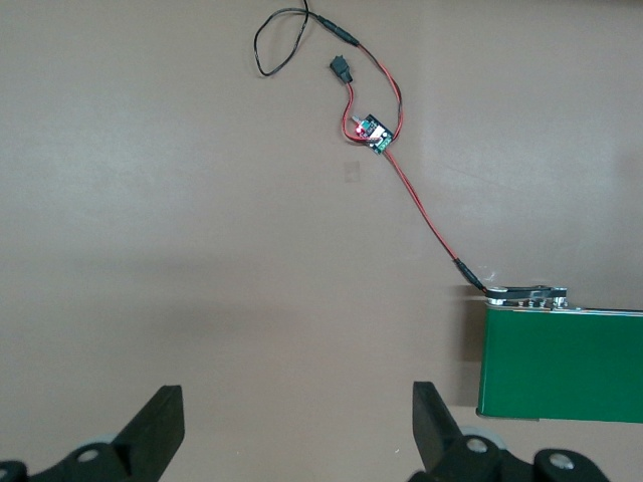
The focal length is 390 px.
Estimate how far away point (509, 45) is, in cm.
54.6
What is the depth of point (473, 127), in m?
0.56
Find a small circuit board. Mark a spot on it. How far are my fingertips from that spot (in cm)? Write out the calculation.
Where the fingertips would meet: at (300, 392), depth ≈ 16.4 cm
Small circuit board: at (369, 128), depth ≈ 55.2 cm
Ahead = object depth - fingertip depth = 55.2 - 16.4 = 38.8 cm
Right of the fingertips ≈ 7.3 cm
Down from the fingertips ≈ -22.9 cm
Total distance = √(ahead² + right² + down²) = √(38.8² + 7.3² + (-22.9)²) = 45.6 cm
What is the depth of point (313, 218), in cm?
57.4
